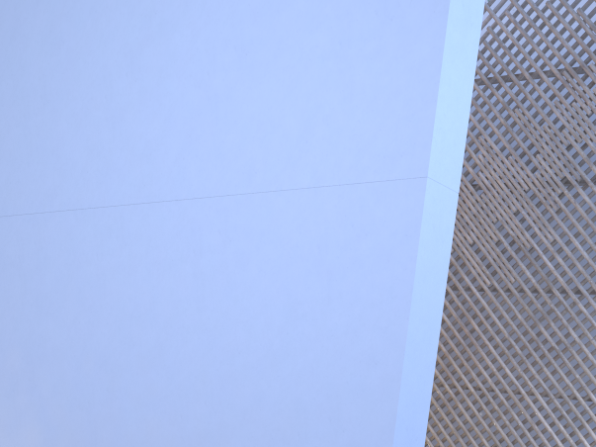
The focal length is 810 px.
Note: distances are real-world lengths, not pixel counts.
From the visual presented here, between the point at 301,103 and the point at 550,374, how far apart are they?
3.92 m

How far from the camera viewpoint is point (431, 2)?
2890 mm

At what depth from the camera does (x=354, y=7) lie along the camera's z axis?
3.10 m

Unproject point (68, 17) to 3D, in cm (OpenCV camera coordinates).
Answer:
(-100, -82, 423)

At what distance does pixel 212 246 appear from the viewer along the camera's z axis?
3.34 metres

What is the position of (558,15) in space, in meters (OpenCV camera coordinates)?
(1.91, -1.40, 6.96)

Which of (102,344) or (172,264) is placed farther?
(102,344)

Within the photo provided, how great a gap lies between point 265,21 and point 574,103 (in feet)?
13.0

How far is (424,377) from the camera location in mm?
2734

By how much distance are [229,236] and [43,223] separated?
4.16 ft

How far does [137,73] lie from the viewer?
3.83 m

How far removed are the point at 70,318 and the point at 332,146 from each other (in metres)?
1.59

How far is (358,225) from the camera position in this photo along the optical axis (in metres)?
2.89

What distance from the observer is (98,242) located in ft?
12.6

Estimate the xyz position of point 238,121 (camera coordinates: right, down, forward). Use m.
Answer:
(-0.22, -0.34, 3.37)

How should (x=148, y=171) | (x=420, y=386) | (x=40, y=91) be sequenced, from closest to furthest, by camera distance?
1. (x=420, y=386)
2. (x=148, y=171)
3. (x=40, y=91)

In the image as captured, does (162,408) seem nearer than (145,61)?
Yes

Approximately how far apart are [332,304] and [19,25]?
2.42 meters

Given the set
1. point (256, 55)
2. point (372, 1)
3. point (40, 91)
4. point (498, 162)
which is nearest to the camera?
point (372, 1)

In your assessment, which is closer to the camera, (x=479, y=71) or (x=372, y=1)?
(x=372, y=1)

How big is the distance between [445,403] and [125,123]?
12.7ft

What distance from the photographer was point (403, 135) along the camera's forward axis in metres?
2.85

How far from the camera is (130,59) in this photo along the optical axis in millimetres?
3876
